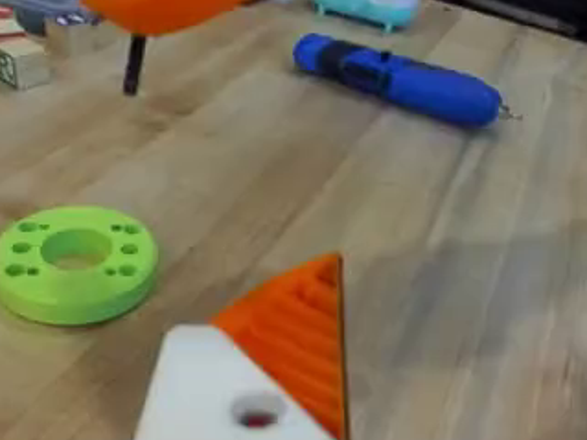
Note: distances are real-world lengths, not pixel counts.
The distance separating point (280, 236) and point (286, 172) is roughly 82 mm.
Of the two, point (379, 220) and point (367, 56), the one nearest the camera is point (379, 220).
Of the two, point (19, 308) and point (188, 196), the one nearest the camera is point (19, 308).
Measured point to point, point (19, 308) and point (379, 220) are 245 mm apart.
